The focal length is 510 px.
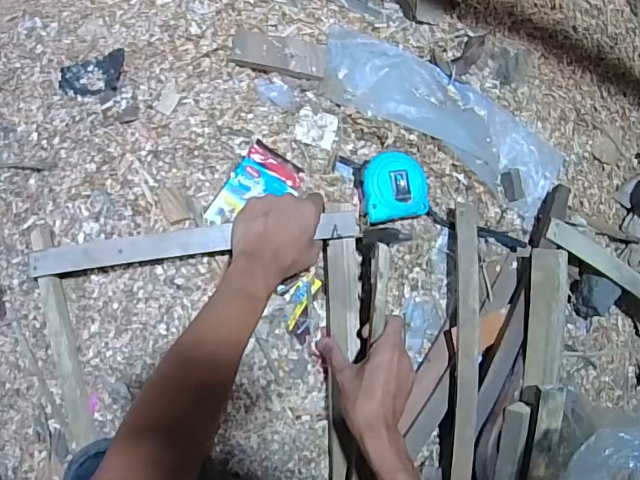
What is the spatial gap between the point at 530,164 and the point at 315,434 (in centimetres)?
43.9

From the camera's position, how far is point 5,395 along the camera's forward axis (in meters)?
0.482

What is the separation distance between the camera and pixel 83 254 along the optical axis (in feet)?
1.555

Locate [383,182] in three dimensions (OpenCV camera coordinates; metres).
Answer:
(0.071, -0.064, 0.560)

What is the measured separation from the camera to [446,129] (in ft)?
1.944

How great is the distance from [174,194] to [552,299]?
0.437m

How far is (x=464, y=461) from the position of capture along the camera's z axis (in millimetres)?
511

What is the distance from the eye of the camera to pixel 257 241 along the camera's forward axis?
0.481m

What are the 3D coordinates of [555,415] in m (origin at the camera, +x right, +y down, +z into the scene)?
(0.265, 0.179, 0.487)

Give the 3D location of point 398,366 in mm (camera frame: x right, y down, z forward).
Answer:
(79, 122, 486)

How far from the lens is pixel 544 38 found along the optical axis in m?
0.618

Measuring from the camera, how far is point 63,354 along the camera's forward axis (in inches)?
18.74

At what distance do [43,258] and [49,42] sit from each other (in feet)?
0.917

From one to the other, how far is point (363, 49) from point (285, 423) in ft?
1.492

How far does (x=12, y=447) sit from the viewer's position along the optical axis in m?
0.477

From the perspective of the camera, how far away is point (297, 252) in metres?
0.496
